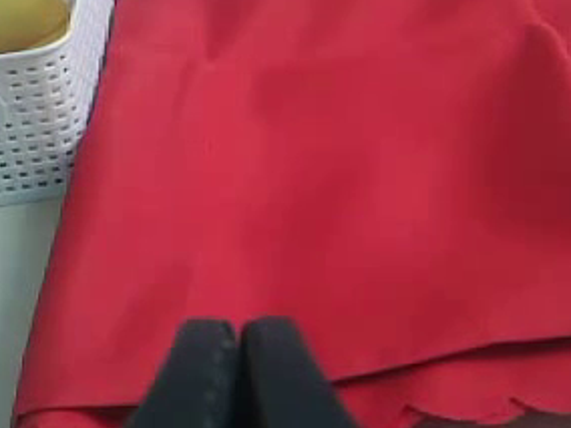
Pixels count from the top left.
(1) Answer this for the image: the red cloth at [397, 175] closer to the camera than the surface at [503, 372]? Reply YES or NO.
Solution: NO
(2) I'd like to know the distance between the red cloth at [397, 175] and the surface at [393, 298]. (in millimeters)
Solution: Best guess: 88 millimeters.
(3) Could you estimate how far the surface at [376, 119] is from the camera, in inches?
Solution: 20.6 inches.
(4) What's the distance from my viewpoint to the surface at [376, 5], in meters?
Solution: Close to 0.607 meters.
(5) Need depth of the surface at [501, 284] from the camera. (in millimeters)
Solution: That's 403 millimeters.
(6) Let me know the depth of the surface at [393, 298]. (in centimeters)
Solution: Approximately 40.7 centimeters.
